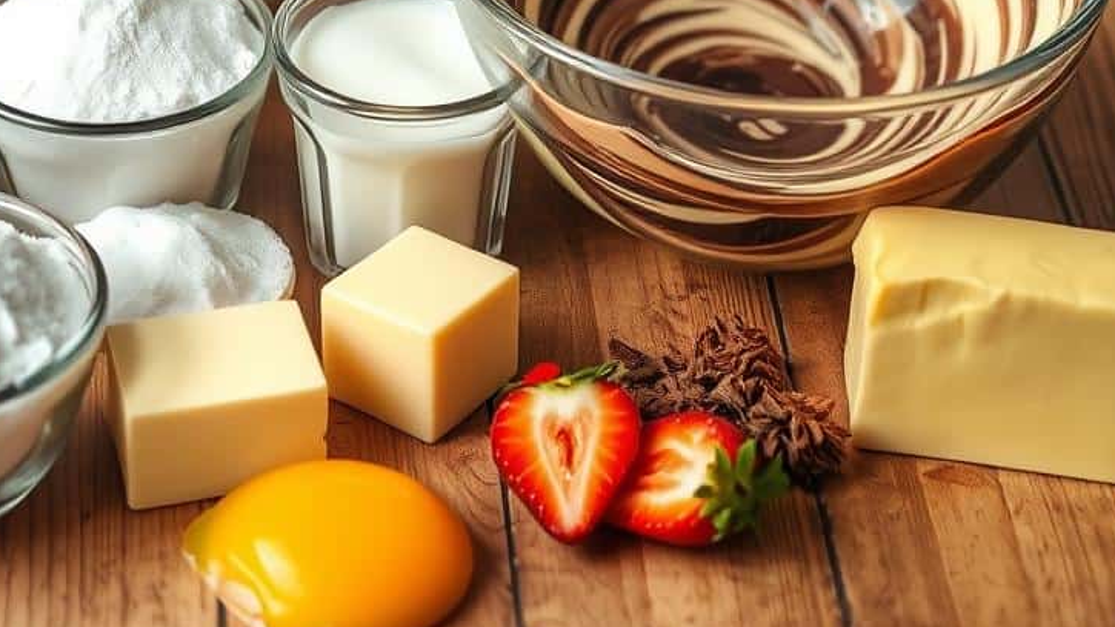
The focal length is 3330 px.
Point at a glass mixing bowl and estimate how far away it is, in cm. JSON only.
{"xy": [758, 137], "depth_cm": 87.6}
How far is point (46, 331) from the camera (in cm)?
82.6
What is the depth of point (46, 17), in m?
0.904
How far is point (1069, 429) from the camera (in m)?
0.859
